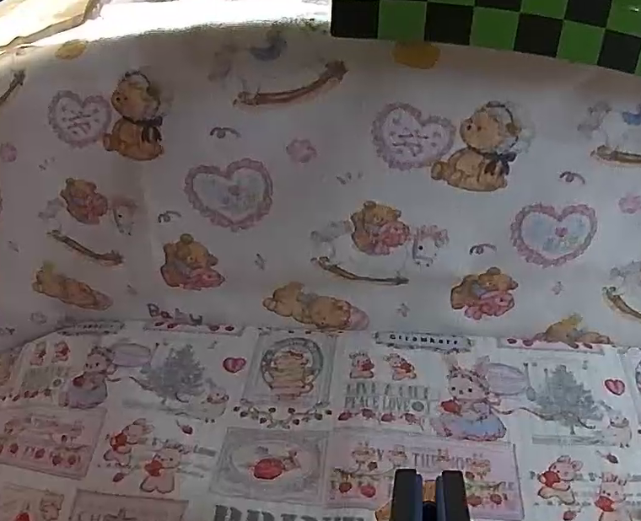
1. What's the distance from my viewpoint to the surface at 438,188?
7.5 in.
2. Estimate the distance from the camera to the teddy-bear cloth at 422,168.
7.4 in.
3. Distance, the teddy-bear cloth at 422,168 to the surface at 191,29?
3.9 in.
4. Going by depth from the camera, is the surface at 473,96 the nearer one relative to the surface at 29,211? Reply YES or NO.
YES.
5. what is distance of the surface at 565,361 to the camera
8.5 in.
